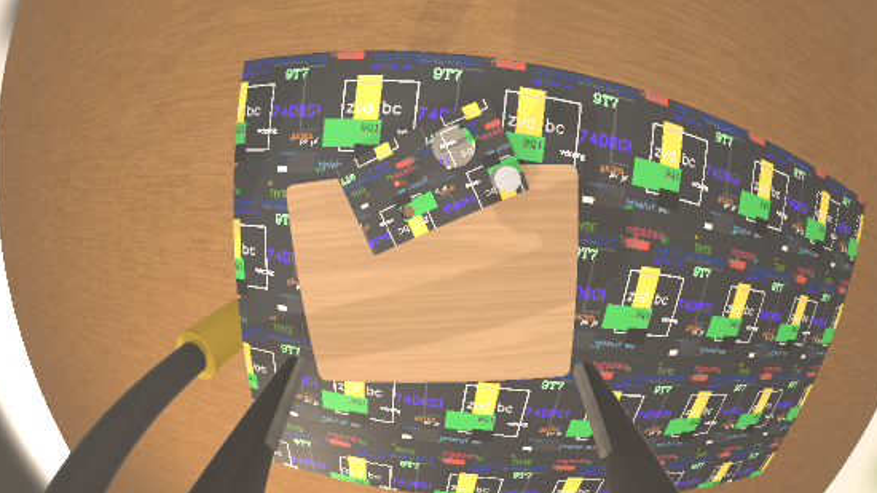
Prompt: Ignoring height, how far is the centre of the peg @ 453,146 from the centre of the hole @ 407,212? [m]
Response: 0.091

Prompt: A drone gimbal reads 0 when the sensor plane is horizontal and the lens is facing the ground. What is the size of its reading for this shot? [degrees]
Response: 12

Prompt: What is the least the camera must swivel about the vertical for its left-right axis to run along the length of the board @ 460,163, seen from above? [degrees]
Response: 24

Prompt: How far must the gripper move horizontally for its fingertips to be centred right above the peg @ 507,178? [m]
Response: 0.069

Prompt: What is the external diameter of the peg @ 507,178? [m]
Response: 0.025

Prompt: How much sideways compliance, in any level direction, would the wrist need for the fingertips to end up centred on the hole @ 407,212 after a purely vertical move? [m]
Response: 0.061

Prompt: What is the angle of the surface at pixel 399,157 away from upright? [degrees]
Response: 90

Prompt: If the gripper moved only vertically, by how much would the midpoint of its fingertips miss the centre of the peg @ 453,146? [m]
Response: 0.087

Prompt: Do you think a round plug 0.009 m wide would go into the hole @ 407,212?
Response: yes

